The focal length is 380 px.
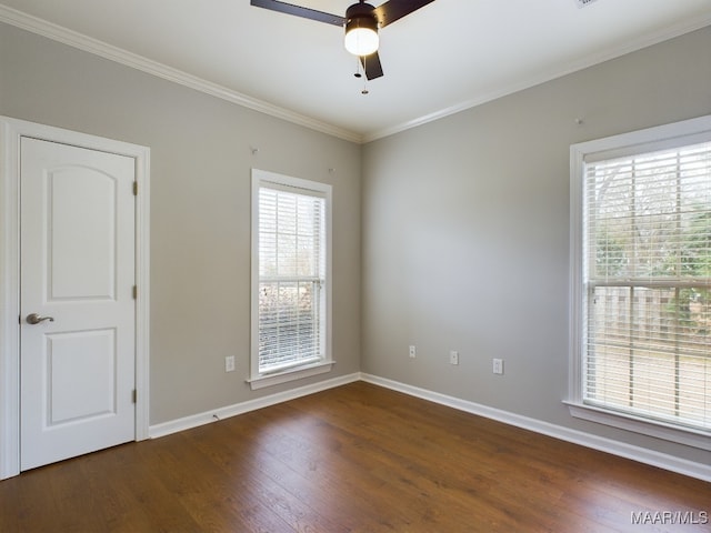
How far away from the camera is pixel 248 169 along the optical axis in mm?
3461

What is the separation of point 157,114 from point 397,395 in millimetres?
3274

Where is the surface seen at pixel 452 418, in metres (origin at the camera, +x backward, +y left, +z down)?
(-3.30, -0.84, 1.30)

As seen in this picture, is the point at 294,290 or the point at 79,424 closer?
the point at 79,424

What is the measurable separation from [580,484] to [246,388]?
2.61 m

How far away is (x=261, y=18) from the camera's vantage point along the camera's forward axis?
2.35 meters

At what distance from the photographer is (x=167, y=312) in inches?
117

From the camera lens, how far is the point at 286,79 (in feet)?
10.2

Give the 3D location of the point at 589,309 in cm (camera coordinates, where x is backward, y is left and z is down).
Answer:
(-280, -171, 31)

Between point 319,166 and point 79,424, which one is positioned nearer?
point 79,424

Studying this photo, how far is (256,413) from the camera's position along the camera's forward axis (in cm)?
338

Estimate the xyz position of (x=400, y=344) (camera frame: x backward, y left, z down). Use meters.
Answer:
(-4.06, -0.48, 0.83)

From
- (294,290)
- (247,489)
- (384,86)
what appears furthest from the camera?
(294,290)

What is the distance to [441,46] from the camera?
264 centimetres

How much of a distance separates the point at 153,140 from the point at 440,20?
86.4 inches

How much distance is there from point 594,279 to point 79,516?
3459 millimetres

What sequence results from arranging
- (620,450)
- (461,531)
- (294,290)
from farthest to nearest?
1. (294,290)
2. (620,450)
3. (461,531)

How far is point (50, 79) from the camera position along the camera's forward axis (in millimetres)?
2480

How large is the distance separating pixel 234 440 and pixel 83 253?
1.69 meters

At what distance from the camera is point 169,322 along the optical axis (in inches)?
117

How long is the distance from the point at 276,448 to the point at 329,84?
2.85m

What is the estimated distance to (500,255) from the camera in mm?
3283

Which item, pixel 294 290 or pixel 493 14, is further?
pixel 294 290
